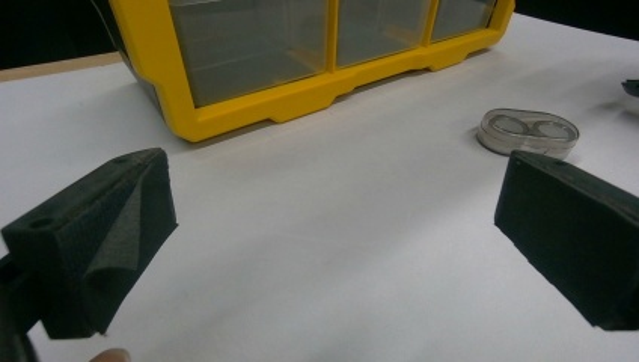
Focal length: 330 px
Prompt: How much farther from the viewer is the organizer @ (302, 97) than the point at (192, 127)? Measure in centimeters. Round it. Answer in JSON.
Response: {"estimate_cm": 4}

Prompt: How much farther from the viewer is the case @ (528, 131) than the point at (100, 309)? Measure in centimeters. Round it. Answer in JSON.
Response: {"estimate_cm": 17}

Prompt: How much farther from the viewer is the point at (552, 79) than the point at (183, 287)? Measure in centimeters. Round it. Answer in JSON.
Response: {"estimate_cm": 19}

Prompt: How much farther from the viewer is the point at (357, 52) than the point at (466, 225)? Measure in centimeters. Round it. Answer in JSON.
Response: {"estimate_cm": 10}

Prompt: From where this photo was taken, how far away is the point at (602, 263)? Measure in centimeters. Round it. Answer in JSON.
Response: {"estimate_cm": 6}

